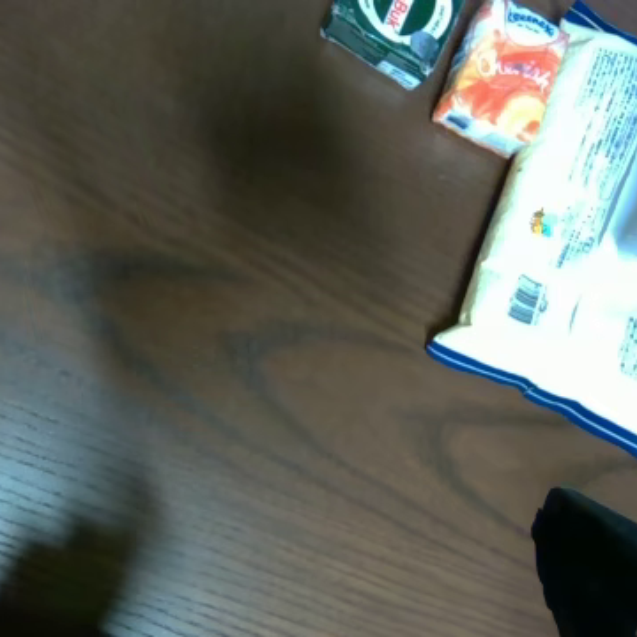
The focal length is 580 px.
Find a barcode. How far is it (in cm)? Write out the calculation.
Pixel: (529, 291)
Edges: (519, 321), (533, 281)
Size in pixels = √((533 - 519)² + (321 - 281)²) = 42 px
Physical size ≈ 2.2 cm
Depth = focal length × physical size / size in pixels = 580 × 2.2 / 42 = 30.4 cm
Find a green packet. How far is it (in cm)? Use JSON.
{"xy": [393, 32], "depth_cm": 29.1}
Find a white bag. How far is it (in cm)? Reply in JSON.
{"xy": [574, 330], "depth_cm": 29.3}
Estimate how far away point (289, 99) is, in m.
0.30
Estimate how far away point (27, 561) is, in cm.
25.7
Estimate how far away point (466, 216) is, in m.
0.33
